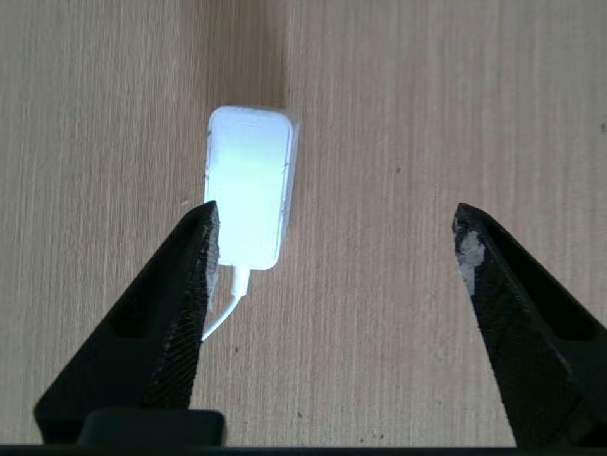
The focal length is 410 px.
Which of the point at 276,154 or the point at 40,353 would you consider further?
the point at 40,353

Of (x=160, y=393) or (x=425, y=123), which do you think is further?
(x=425, y=123)

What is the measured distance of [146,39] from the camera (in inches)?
7.57

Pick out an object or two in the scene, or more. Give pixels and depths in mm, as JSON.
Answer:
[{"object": "adapter", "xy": [248, 184], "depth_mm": 140}]

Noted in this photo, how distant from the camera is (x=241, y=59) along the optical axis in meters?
0.192

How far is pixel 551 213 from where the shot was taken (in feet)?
0.623

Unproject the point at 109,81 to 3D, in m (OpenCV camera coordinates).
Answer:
(-0.090, -0.068, 0.191)

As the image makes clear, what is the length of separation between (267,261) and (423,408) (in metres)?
0.105

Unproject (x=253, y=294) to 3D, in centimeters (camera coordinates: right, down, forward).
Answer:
(-2.3, 3.0, 18.9)

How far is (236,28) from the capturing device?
193 mm

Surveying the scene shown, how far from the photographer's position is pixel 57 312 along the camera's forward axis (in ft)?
0.615

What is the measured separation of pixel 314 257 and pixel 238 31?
111mm

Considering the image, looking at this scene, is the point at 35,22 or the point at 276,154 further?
the point at 35,22

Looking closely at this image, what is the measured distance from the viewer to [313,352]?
188 millimetres

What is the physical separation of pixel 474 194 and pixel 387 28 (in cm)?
8.7

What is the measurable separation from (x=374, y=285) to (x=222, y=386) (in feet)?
0.271

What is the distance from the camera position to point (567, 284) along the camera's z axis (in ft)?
0.617

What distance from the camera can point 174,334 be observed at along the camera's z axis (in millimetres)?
77
